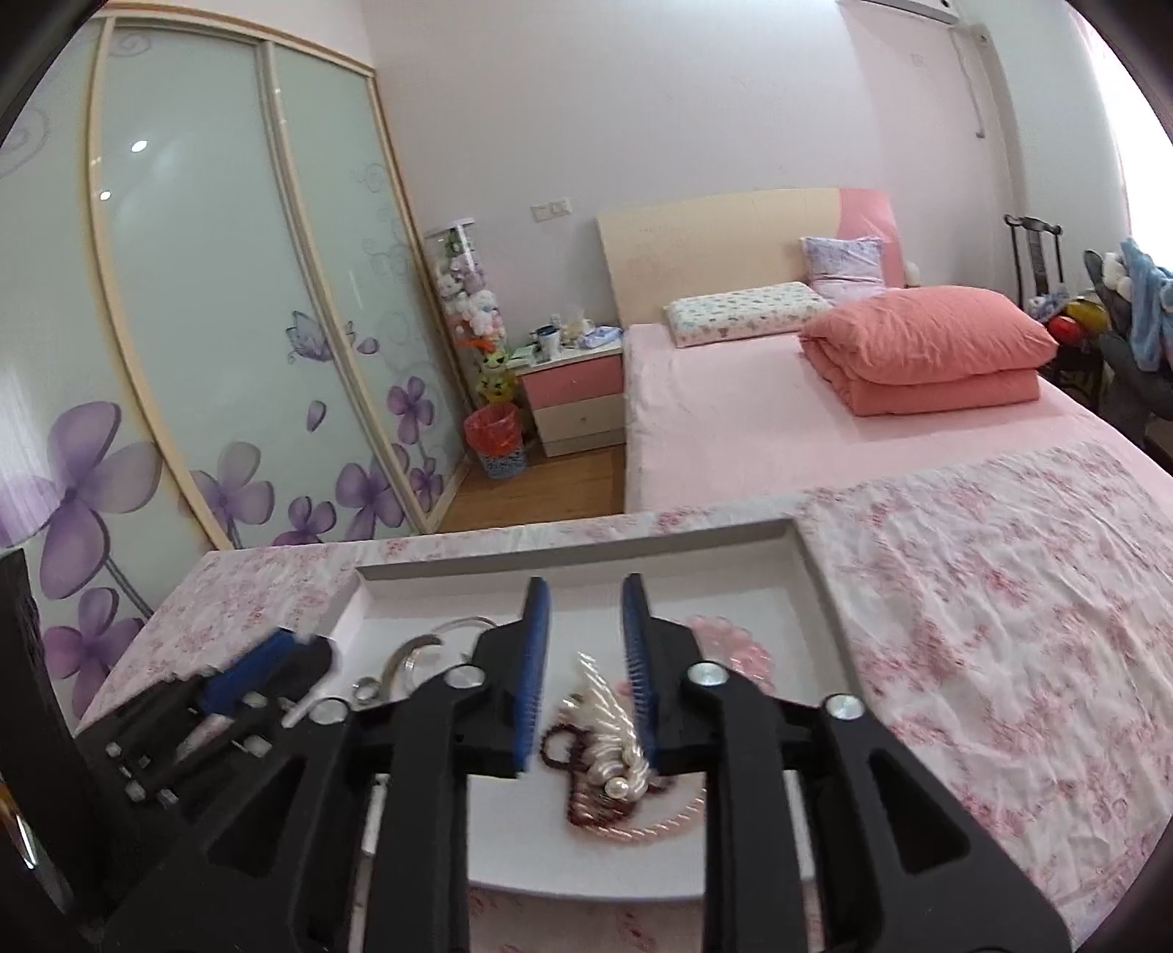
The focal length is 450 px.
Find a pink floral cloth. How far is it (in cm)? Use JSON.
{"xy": [938, 554], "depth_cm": 23.2}
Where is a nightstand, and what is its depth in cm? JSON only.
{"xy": [576, 391], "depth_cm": 196.1}
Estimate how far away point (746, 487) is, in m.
0.87
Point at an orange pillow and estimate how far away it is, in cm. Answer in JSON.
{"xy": [914, 336], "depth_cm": 83.8}
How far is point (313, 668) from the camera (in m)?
0.14
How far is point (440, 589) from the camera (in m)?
0.32
